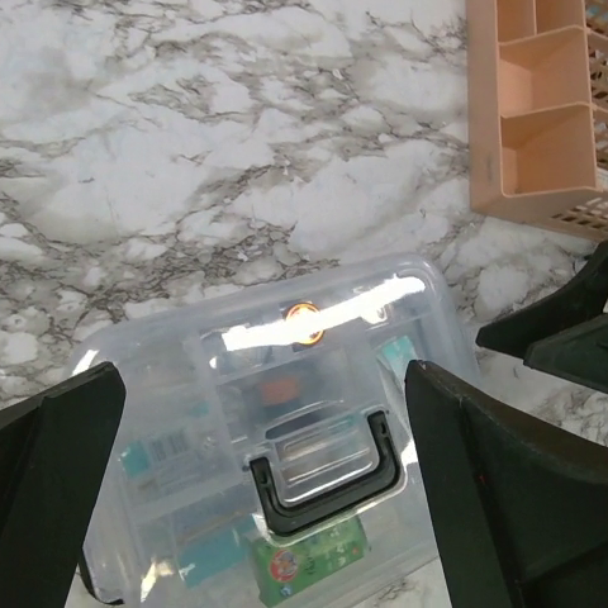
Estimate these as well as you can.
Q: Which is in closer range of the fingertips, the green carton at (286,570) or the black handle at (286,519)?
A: It would be the black handle.
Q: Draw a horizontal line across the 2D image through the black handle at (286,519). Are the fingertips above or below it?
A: In the 2D image, the fingertips are above the black handle at (286,519).
